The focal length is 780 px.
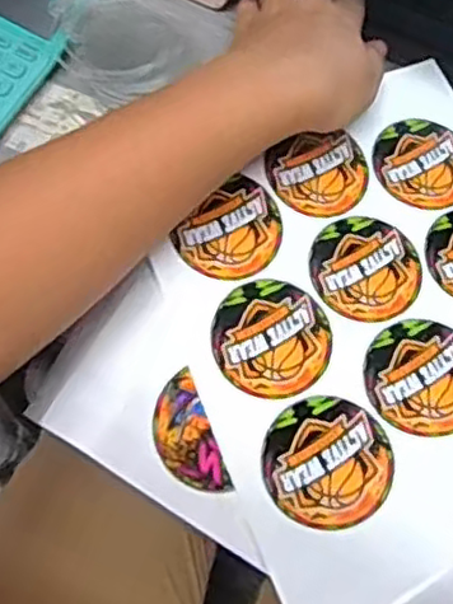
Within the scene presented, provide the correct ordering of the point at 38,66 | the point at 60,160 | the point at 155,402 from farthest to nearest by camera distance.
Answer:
the point at 38,66, the point at 155,402, the point at 60,160

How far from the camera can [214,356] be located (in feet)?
1.273

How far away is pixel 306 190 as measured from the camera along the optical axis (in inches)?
16.66

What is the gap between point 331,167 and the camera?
1.412ft

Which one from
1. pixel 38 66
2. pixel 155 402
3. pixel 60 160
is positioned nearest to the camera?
pixel 60 160

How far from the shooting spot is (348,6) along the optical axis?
1.426 feet

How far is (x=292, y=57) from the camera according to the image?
0.375 m

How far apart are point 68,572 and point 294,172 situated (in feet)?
1.011

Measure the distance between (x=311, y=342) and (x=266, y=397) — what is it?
0.036m

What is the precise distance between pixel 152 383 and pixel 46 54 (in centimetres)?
21.2

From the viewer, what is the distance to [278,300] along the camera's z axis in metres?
0.402

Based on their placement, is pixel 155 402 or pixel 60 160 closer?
pixel 60 160

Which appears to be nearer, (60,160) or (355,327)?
(60,160)

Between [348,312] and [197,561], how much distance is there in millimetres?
269

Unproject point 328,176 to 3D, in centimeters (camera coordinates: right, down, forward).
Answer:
(5.7, -7.0, 42.8)

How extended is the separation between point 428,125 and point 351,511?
22.3 cm

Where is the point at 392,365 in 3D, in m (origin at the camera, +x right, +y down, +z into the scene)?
(0.083, 0.031, 0.392)

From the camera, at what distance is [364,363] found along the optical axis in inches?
15.46

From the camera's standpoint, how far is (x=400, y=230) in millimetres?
422

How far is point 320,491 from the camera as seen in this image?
36.7cm

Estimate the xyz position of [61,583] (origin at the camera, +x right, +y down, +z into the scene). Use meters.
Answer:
(-0.105, 0.179, 0.546)

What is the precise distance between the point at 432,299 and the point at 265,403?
0.340 ft

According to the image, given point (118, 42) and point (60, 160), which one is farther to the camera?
point (118, 42)
